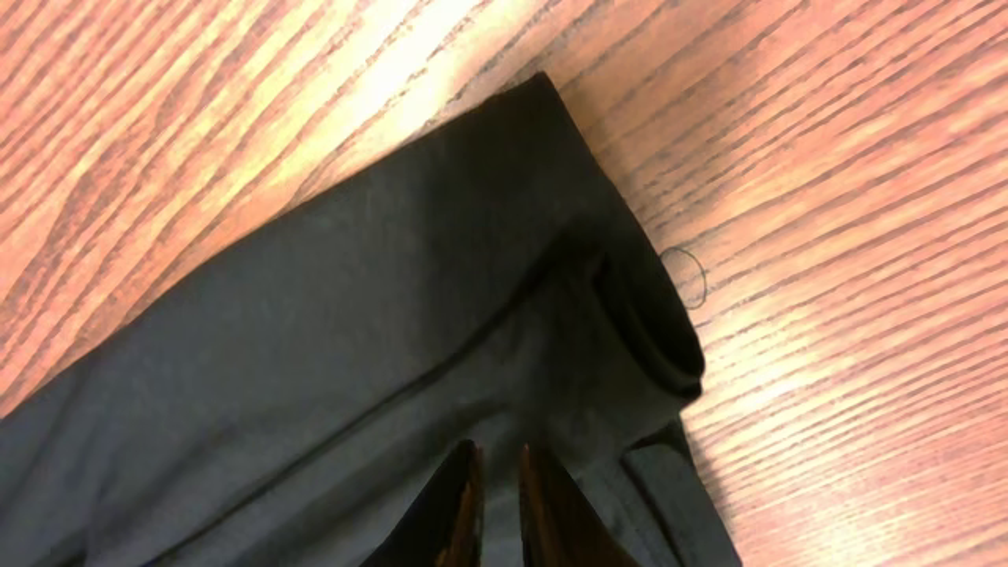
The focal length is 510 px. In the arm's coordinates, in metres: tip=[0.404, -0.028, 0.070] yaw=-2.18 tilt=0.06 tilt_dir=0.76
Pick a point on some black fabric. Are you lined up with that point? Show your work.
Black fabric: at (446, 307)
Spot straight below the gripper: (514, 296)
Offset right in the picture ≈ -0.022 m
Offset up in the picture ≈ -0.004 m
Picture right, in the arm's axes = (cos(yaw), sin(yaw)) = (cos(-2.18), sin(-2.18)) = (-0.572, -0.820)
Picture up, in the arm's axes = (-sin(yaw), cos(yaw)) = (0.820, -0.572)
Move = offset right × picture right + offset up × picture up = -0.022 × (-0.572, -0.820) + (-0.004) × (0.820, -0.572) = (0.009, 0.020) m
New position = tip + move = (0.404, -0.028) + (0.009, 0.020) = (0.413, -0.008) m
Length of the move = √(0.009² + 0.020²) = 0.022 m
Lined up (within 0.02 m)? 0.022 ≥ 0.02, so no
